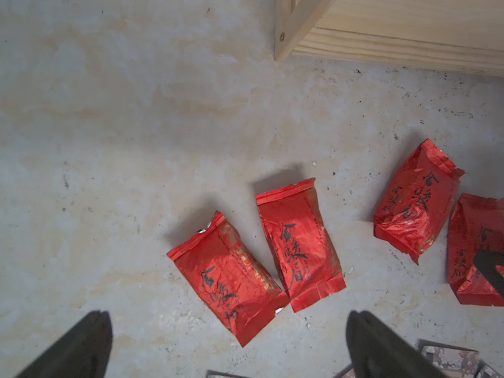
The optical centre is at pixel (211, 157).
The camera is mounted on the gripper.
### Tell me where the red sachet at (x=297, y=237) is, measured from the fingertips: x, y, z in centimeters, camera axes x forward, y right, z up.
(12.1, 6.4, 0.0)

